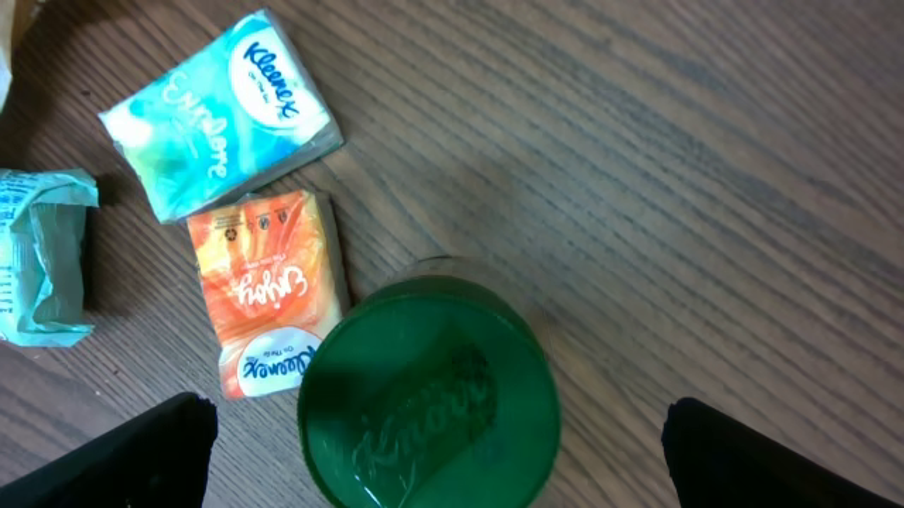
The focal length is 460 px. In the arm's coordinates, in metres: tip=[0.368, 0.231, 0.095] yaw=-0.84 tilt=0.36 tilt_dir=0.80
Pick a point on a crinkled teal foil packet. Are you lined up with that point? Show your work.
Crinkled teal foil packet: pixel (45, 198)
Where the gripper would land: (449, 388)
Gap right in the picture: about -0.152 m
Gap up in the picture: about 0.049 m
Picture right, in the arm's axes = (cos(yaw), sin(yaw)) = (cos(-0.84), sin(-0.84)) = (0.667, -0.745)
Picture up, in the arm's axes = (-sin(yaw), cos(yaw)) = (0.745, 0.667)
Move = gap right * picture right + gap up * picture up = -0.152 * (0.667, -0.745) + 0.049 * (0.745, 0.667) = (-0.065, 0.146) m
Target = tip + move = (0.368, 0.231) + (-0.065, 0.146) = (0.303, 0.377) m
Distance to move = sqrt((-0.065)^2 + 0.146^2) = 0.160 m
Lined up (within 0.02 m)? 0.160 >= 0.02, so no
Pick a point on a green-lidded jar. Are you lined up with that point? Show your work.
Green-lidded jar: pixel (431, 418)
Where the gripper would land: (449, 388)
Gap right in the picture: about -0.005 m
Gap up in the picture: about -0.008 m
Picture right, in the arm's axes = (cos(yaw), sin(yaw)) = (cos(-0.84), sin(-0.84)) = (0.667, -0.745)
Picture up, in the arm's axes = (-sin(yaw), cos(yaw)) = (0.745, 0.667)
Move = gap right * picture right + gap up * picture up = -0.005 * (0.667, -0.745) + (-0.008) * (0.745, 0.667) = (-0.009, -0.002) m
Target = tip + move = (0.368, 0.231) + (-0.009, -0.002) = (0.359, 0.229) m
Distance to move = sqrt((-0.009)^2 + (-0.002)^2) = 0.009 m
Lined up (within 0.02 m)? 0.009 < 0.02, so yes
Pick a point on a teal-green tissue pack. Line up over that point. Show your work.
Teal-green tissue pack: pixel (228, 122)
Where the gripper would land: (449, 388)
Gap right in the picture: about -0.084 m
Gap up in the picture: about 0.078 m
Picture right, in the arm's axes = (cos(yaw), sin(yaw)) = (cos(-0.84), sin(-0.84)) = (0.667, -0.745)
Picture up, in the arm's axes = (-sin(yaw), cos(yaw)) = (0.745, 0.667)
Move = gap right * picture right + gap up * picture up = -0.084 * (0.667, -0.745) + 0.078 * (0.745, 0.667) = (0.002, 0.115) m
Target = tip + move = (0.368, 0.231) + (0.002, 0.115) = (0.370, 0.346) m
Distance to move = sqrt(0.002^2 + 0.115^2) = 0.115 m
Lined up before moving (within 0.02 m)? 0.115 >= 0.02, so no
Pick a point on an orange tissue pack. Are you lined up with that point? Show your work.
Orange tissue pack: pixel (264, 240)
Where the gripper would land: (449, 388)
Gap right in the picture: about -0.072 m
Gap up in the picture: about 0.034 m
Picture right, in the arm's axes = (cos(yaw), sin(yaw)) = (cos(-0.84), sin(-0.84)) = (0.667, -0.745)
Picture up, in the arm's axes = (-sin(yaw), cos(yaw)) = (0.745, 0.667)
Move = gap right * picture right + gap up * picture up = -0.072 * (0.667, -0.745) + 0.034 * (0.745, 0.667) = (-0.023, 0.076) m
Target = tip + move = (0.368, 0.231) + (-0.023, 0.076) = (0.345, 0.307) m
Distance to move = sqrt((-0.023)^2 + 0.076^2) = 0.079 m
Lined up (within 0.02 m)? 0.079 >= 0.02, so no
